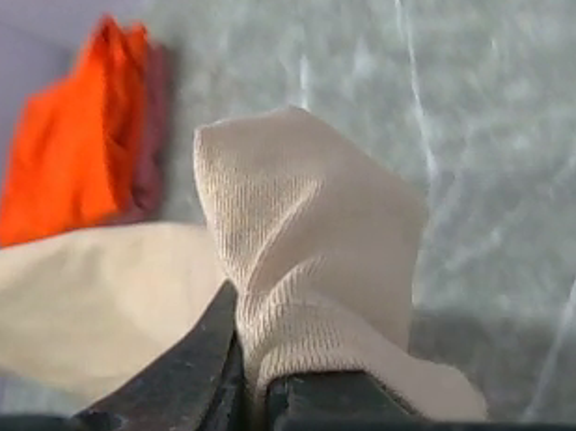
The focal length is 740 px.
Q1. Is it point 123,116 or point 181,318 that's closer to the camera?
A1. Point 181,318

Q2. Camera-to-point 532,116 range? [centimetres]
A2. Approx. 43.3 cm

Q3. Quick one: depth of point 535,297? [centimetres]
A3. Approx. 40.3 cm

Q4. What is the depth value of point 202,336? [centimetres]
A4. Approx. 10.4 cm

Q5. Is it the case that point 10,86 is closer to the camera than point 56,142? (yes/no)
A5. No

